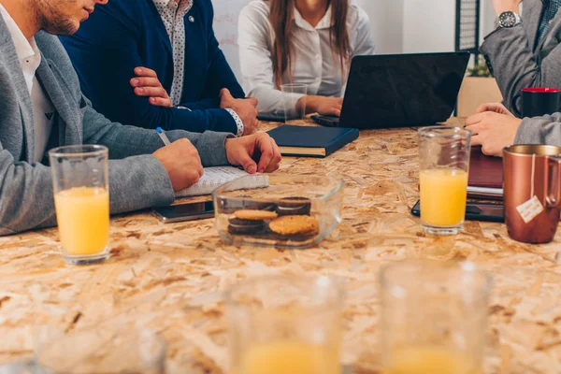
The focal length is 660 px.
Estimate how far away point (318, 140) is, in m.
1.824
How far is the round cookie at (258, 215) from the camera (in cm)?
102.7
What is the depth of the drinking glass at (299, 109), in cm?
233.6
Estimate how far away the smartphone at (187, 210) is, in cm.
120.8
